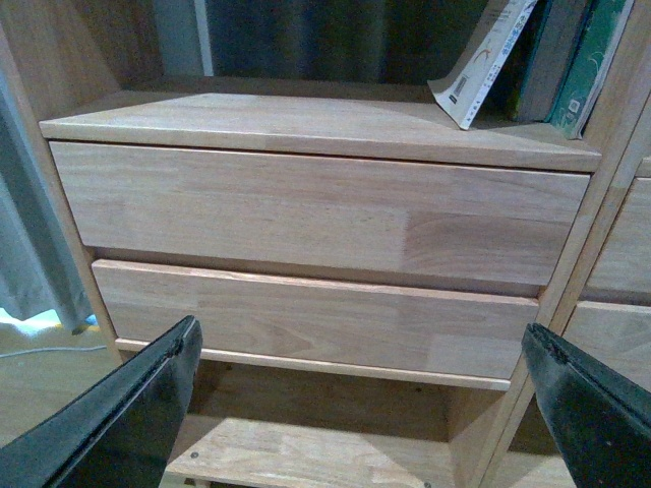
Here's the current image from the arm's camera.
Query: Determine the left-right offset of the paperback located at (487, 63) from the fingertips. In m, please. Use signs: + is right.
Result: 0.153
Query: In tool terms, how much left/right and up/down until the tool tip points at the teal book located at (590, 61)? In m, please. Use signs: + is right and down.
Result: 0.241, -0.034
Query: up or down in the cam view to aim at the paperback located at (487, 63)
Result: up
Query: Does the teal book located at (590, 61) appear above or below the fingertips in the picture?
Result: above
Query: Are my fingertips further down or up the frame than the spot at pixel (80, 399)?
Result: up
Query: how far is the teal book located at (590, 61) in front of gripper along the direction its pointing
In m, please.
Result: 0.337
